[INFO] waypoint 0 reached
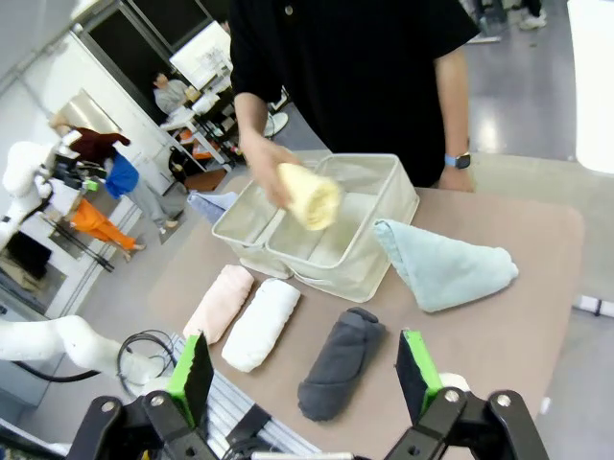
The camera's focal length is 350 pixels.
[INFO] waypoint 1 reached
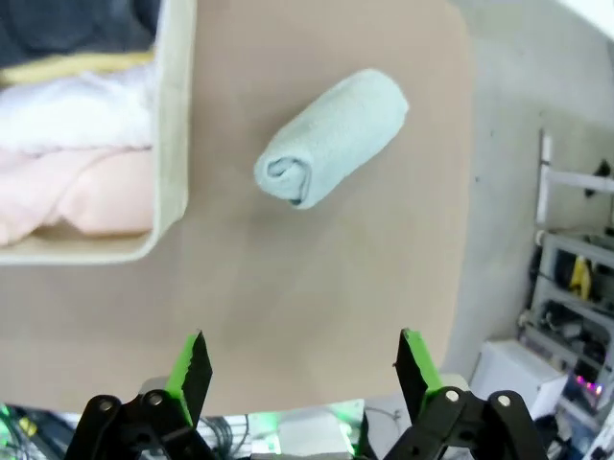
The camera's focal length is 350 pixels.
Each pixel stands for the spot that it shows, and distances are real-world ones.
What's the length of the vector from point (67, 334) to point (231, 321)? 231 mm.
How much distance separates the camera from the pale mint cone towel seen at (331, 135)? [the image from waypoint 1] 225 mm.
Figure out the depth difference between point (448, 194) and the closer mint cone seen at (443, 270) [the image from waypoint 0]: 204 mm.
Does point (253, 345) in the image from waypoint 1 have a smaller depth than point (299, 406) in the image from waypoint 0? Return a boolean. True
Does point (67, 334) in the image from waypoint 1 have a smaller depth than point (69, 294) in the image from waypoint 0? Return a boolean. True
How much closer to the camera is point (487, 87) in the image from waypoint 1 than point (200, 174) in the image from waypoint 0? 2441 mm.
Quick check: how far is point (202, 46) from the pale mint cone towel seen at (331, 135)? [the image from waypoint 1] 227 mm.
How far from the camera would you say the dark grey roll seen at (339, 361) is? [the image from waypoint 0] 556 mm.
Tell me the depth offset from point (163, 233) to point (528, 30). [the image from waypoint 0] -1185 mm.
